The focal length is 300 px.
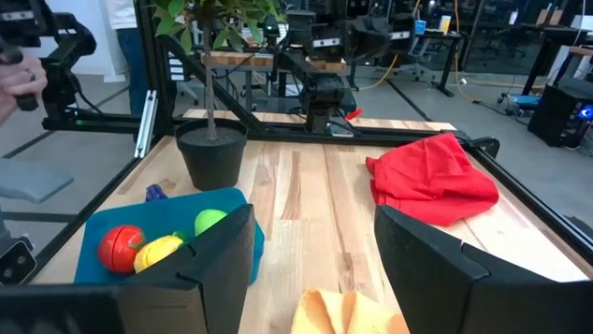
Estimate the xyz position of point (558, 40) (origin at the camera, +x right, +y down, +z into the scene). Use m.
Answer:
(2.779, -1.337, 3.229)

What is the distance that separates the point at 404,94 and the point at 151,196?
3882 millimetres

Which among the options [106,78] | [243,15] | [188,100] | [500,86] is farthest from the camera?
[500,86]

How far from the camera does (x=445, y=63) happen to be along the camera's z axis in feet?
14.317

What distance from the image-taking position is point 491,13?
159.80 inches

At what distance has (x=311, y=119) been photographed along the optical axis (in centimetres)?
70.0

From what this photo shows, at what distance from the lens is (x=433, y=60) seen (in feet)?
15.062

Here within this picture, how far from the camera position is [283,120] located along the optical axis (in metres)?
0.816

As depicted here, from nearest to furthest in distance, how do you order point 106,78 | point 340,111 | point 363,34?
1. point 363,34
2. point 340,111
3. point 106,78

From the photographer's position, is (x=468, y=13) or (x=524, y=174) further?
(x=468, y=13)

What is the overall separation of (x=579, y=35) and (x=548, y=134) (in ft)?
3.836

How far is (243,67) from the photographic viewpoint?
1656 mm

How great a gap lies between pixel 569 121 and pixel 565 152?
0.943 ft

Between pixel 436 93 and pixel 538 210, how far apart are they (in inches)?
160.51

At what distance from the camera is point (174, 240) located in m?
0.367

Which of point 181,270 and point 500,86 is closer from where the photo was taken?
point 181,270

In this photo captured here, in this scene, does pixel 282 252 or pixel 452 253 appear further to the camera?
pixel 282 252

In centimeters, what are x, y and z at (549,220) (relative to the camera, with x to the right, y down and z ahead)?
(41.6, 8.8, 50.2)

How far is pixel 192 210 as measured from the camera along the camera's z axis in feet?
1.350

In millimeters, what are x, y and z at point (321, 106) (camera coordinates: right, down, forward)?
(55, -136, 683)

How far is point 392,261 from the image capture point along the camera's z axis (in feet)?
0.309

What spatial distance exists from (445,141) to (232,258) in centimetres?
64.5

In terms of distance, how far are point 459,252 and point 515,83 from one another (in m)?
5.465
